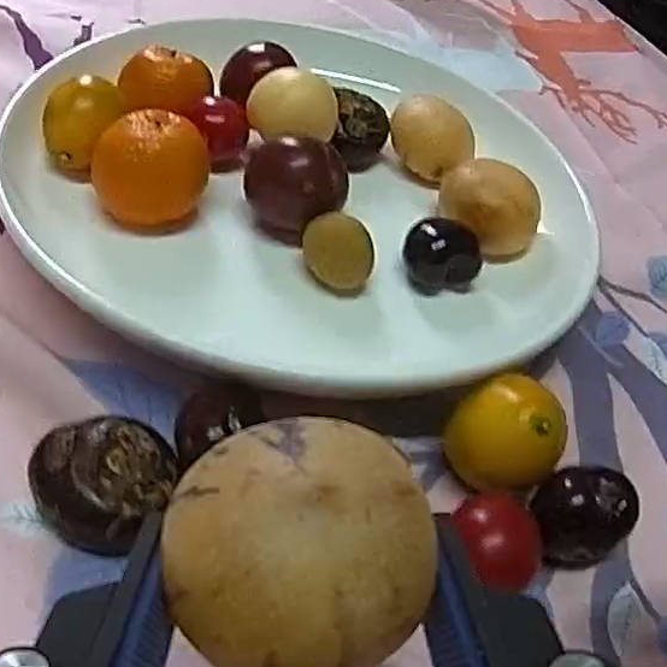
1. What does the orange at (152, 155) measure across?
(A) 2.1 centimeters
(B) 1.0 centimeters
(C) 0.5 centimeters
(D) 4.5 centimeters
D
2. depth from camera for the orange at (152, 155)
(A) 26.4 centimeters
(B) 38.8 centimeters
A
3. How do the white plate and the dark cherry-like fruit at (586, 509) compare, which is closer to the camera?
(A) the dark cherry-like fruit
(B) the white plate
A
